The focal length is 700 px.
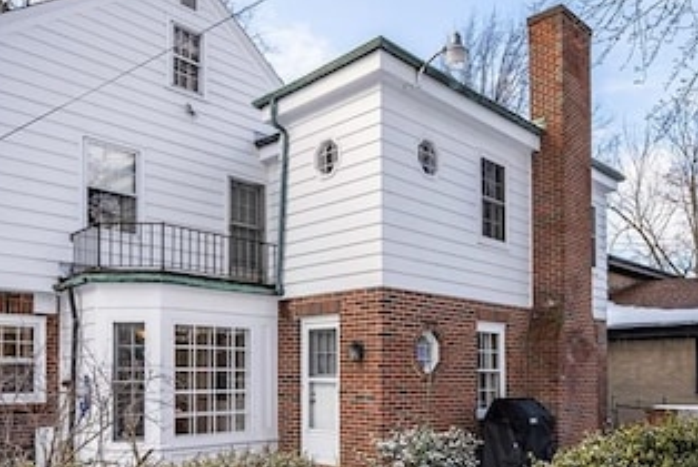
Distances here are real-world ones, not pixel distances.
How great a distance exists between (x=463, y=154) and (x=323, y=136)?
78.0 inches

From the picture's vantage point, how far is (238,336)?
946 cm

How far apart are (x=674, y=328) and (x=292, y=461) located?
391 inches

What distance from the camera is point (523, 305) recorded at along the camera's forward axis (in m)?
10.5

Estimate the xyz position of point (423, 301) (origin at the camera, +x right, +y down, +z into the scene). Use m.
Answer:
(0.95, 0.87, 8.78)

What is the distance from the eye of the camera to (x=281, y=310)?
970 centimetres

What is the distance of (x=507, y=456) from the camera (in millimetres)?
8565

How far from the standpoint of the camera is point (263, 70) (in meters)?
12.3

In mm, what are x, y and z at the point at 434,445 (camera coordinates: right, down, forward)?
(887, 2200, 7043)

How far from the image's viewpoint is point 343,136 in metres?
9.03

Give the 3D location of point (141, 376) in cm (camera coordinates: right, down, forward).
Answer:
(-255, 178, 864)

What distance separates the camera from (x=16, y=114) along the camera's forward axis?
9250 mm

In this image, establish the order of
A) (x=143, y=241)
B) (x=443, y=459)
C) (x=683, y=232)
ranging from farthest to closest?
(x=683, y=232) → (x=143, y=241) → (x=443, y=459)

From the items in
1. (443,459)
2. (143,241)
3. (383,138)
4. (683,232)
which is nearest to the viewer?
(443,459)

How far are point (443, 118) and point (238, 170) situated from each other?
11.6ft

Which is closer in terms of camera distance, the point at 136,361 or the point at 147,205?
the point at 136,361

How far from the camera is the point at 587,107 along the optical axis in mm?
11224

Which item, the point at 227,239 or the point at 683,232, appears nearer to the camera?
the point at 227,239

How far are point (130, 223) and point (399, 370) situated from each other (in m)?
4.18

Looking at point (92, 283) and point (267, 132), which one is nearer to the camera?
point (92, 283)

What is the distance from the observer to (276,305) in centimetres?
972

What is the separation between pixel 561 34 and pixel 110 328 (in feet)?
25.0

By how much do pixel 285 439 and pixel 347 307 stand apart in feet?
7.08
